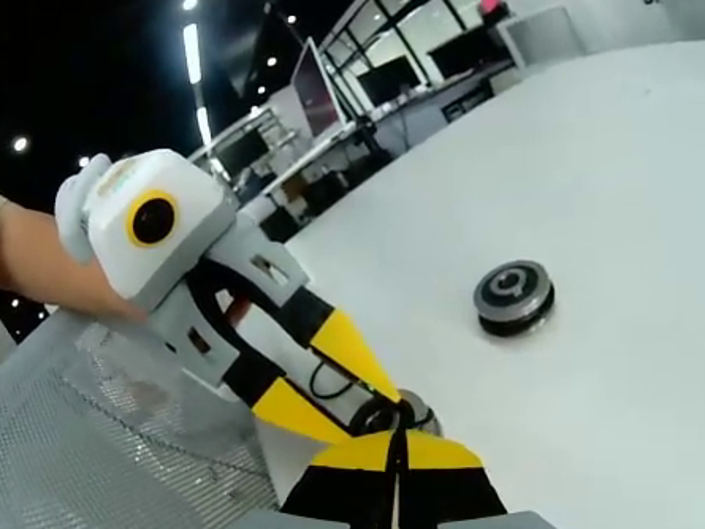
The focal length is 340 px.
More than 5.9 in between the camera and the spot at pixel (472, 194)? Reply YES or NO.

YES

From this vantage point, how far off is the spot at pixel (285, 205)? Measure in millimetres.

3153 mm

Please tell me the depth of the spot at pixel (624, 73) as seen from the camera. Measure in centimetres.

39.2 cm

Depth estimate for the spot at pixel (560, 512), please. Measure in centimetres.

7.4 cm

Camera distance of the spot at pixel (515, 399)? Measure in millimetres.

124 mm

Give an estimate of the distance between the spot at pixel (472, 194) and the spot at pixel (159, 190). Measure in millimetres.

285 mm

